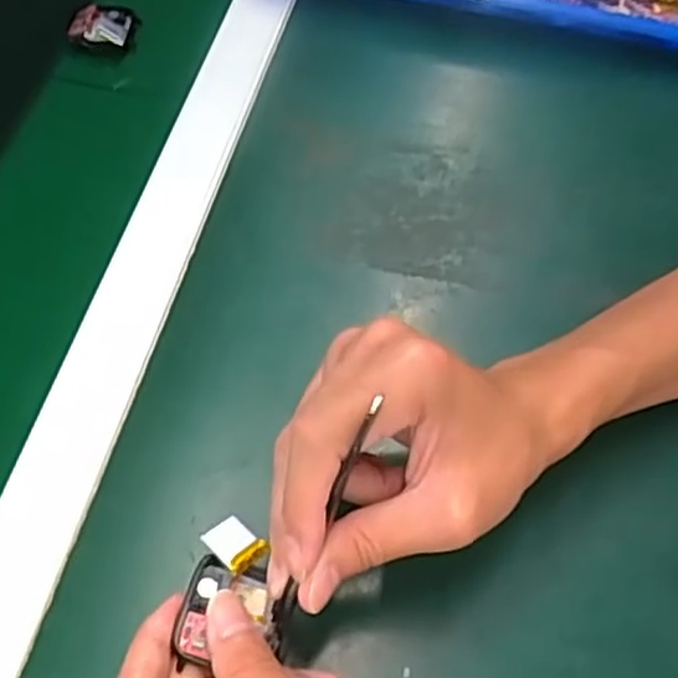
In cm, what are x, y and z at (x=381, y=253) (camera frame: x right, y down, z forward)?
(2.3, -4.8, 46.0)

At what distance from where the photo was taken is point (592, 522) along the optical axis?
381mm

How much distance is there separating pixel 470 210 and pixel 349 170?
75 millimetres

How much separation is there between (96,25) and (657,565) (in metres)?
0.452

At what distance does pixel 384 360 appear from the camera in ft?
0.979

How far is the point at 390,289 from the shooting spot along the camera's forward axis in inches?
17.74

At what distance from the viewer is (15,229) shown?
53.8 centimetres

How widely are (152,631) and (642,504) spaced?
0.226 meters

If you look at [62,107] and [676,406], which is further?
[62,107]

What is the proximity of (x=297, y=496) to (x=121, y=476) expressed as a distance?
0.461 ft

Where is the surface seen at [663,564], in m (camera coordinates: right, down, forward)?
(0.146, 0.101, 0.378)

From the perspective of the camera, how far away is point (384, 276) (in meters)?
0.453

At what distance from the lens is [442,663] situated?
352 millimetres

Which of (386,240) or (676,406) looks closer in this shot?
(676,406)

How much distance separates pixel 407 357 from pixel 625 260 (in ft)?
0.740

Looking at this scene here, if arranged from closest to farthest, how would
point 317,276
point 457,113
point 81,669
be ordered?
point 81,669 < point 317,276 < point 457,113

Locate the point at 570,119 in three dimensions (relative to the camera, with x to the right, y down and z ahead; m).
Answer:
(0.144, -0.138, 0.521)

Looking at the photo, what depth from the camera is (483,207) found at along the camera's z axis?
48.0 cm

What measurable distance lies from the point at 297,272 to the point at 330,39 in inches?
7.59

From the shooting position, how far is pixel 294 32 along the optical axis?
538 millimetres

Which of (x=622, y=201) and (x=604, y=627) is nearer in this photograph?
(x=604, y=627)

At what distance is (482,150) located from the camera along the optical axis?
503 mm

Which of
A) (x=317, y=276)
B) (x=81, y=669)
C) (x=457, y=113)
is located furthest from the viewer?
(x=457, y=113)
